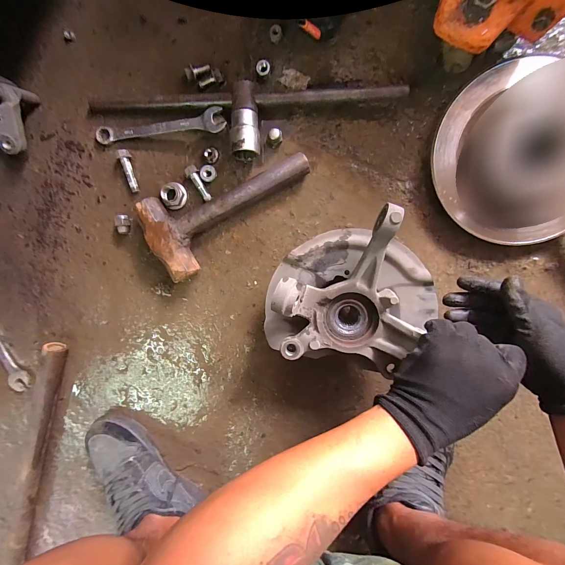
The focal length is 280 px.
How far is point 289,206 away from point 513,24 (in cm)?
35.0

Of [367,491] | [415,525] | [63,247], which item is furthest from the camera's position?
[63,247]

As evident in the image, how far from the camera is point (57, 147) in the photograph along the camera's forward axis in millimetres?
439

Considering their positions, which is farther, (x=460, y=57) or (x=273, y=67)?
(x=273, y=67)

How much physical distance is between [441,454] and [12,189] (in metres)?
0.779

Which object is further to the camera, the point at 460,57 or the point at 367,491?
the point at 460,57

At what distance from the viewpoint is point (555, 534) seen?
1.477ft

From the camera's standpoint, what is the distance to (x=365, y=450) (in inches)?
9.31

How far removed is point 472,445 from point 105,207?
713 millimetres

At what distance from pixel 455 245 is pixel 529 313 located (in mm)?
159

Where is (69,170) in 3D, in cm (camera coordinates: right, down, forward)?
(-34.0, -17.9, 44.5)

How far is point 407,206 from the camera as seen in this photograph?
0.422m

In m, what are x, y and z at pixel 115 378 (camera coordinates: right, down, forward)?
(-0.288, 0.166, 0.482)

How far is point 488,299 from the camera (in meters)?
0.346

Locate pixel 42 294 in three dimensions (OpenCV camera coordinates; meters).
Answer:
(-0.413, 0.020, 0.480)

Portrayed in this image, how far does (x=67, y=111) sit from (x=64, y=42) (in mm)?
99

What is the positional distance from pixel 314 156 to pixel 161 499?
56.9 centimetres

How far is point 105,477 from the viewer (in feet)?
1.465

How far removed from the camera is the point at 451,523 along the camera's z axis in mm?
297

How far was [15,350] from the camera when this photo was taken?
48.8 cm

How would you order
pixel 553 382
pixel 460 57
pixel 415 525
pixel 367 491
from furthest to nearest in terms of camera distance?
pixel 460 57 > pixel 415 525 > pixel 553 382 > pixel 367 491

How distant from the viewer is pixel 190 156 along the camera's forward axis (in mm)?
434

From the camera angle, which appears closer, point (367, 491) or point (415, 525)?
point (367, 491)
